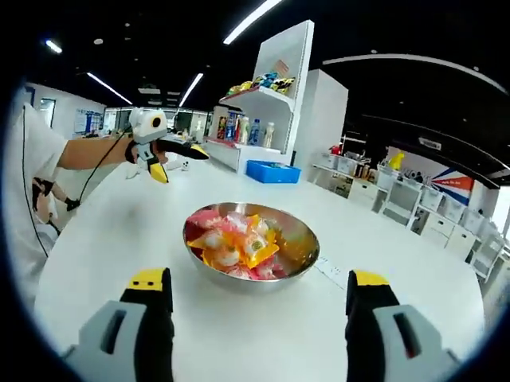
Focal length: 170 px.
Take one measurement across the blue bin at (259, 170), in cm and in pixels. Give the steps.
Real size ≈ 30.7 cm
Edges: (246, 170), (299, 175)
Apparent size = √((299 − 246)² + (175 − 170)²) = 53 px
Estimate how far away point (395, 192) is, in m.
1.568
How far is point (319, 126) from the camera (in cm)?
276.4
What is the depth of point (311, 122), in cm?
263.9
